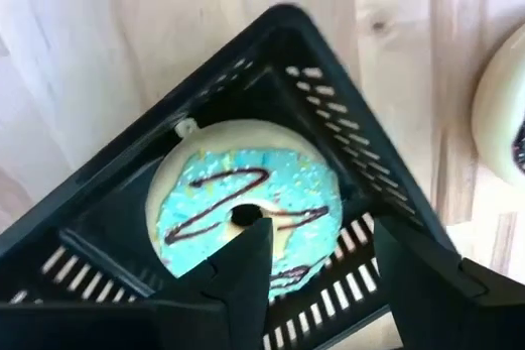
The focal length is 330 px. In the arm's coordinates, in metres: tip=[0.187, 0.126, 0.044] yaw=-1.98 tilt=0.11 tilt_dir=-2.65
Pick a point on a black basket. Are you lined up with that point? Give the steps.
Black basket: at (74, 253)
Spot straight below the gripper: (329, 227)
Error right in the picture ≈ -0.113 m
Error up in the picture ≈ -0.031 m
Picture right, in the arm's axes = (cos(yaw), sin(yaw)) = (cos(-1.98), sin(-1.98)) = (-0.398, -0.917)
Picture up, in the arm's axes = (-sin(yaw), cos(yaw)) = (0.917, -0.398)
Move = error right × picture right + error up × picture up = -0.113 × (-0.398, -0.917) + (-0.031) × (0.917, -0.398) = (0.017, 0.116) m
Target = tip + move = (0.187, 0.126) + (0.017, 0.116) = (0.204, 0.242) m
Length of the move = √(0.017² + 0.116²) = 0.117 m
Lined up (within 0.02 m)? 0.117 ≥ 0.02, so no
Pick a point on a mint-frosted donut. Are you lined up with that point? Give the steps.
Mint-frosted donut: at (244, 171)
Spot straight below the gripper: (329, 227)
Error right in the picture ≈ -0.027 m
Error up in the picture ≈ 0.023 m
Picture right, in the arm's axes = (cos(yaw), sin(yaw)) = (cos(-1.98), sin(-1.98)) = (-0.398, -0.917)
Picture up, in the arm's axes = (-sin(yaw), cos(yaw)) = (0.917, -0.398)
Move = error right × picture right + error up × picture up = -0.027 × (-0.398, -0.917) + 0.023 × (0.917, -0.398) = (0.032, 0.016) m
Target = tip + move = (0.187, 0.126) + (0.032, 0.016) = (0.219, 0.142) m
Length of the move = √(0.032² + 0.016²) = 0.036 m
Lined up (within 0.02 m)? 0.036 ≥ 0.02, so no
